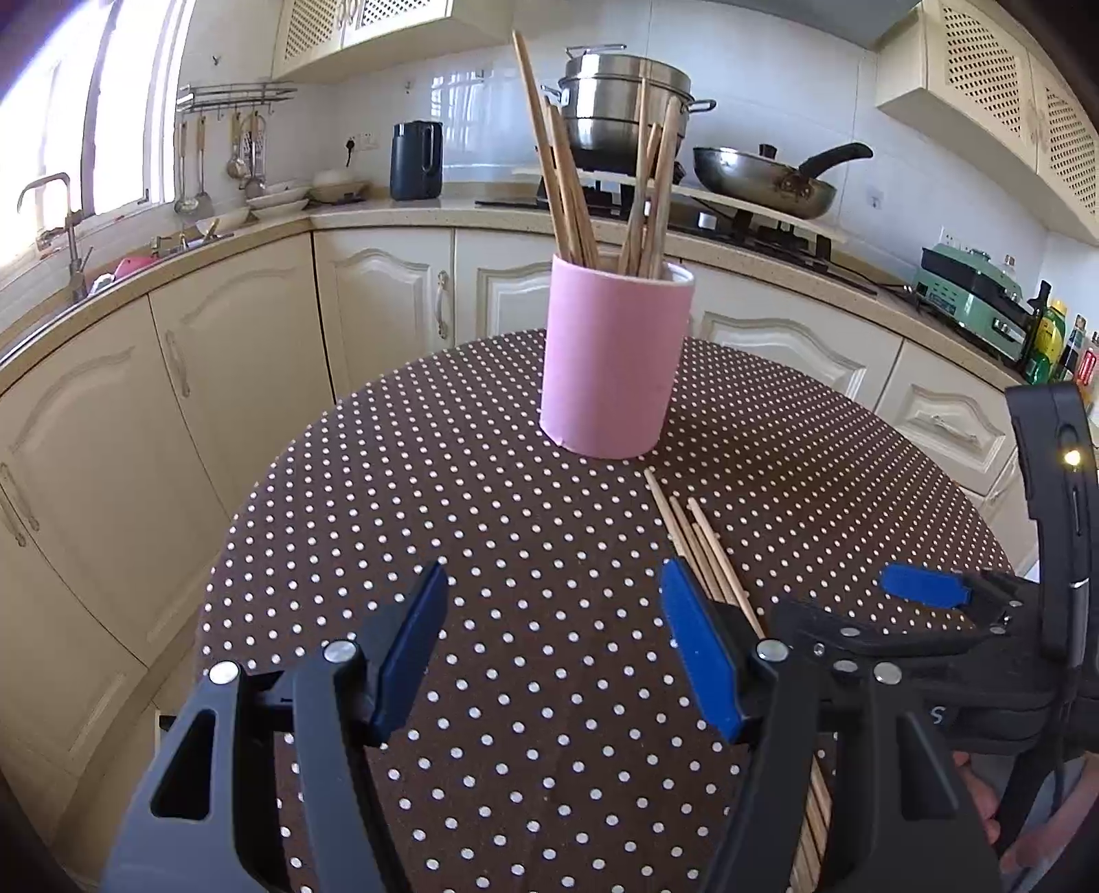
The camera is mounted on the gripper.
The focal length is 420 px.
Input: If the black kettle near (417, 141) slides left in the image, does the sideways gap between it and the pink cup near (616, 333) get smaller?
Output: no
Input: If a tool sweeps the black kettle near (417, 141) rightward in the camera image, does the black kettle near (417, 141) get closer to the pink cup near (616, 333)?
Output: yes
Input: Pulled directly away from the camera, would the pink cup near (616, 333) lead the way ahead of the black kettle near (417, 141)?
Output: no
